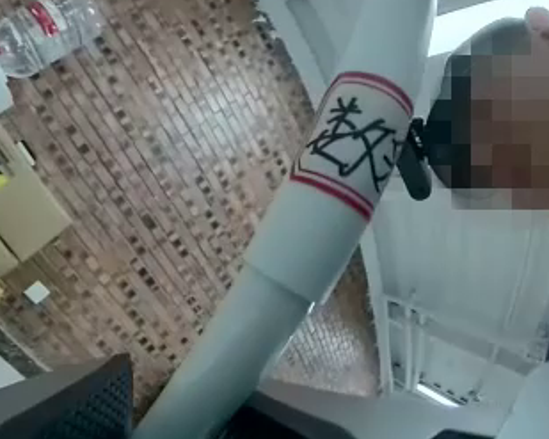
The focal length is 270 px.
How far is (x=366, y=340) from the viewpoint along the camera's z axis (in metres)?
3.089

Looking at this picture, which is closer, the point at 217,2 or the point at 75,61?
the point at 75,61

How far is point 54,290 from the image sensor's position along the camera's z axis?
923 millimetres

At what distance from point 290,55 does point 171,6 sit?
85.3 cm

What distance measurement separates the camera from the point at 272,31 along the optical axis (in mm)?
1608

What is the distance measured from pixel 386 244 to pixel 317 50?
1.929 m

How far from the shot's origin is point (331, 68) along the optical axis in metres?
2.047

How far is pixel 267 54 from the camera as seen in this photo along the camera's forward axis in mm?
1591

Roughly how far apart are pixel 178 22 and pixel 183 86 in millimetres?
371

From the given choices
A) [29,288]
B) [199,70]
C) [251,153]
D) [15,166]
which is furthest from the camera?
[251,153]

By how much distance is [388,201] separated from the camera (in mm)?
2567

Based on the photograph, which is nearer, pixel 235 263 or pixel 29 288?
pixel 29 288

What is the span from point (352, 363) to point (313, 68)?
2928 millimetres

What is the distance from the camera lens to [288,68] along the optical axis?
67.78 inches

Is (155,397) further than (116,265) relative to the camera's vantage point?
Yes

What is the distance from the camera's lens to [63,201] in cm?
91.6

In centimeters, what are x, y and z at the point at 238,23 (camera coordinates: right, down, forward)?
(-12.6, -117.3, 143.2)

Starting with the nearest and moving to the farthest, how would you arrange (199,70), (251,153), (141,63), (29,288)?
(29,288)
(141,63)
(199,70)
(251,153)

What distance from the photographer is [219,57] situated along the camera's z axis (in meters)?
1.366

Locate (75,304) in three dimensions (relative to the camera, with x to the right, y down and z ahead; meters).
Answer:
(-0.912, 0.431, 1.000)

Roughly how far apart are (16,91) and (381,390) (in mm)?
5333

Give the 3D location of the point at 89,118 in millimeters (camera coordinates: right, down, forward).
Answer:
(-785, -473, 951)

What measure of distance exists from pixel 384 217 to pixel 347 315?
97.2 cm
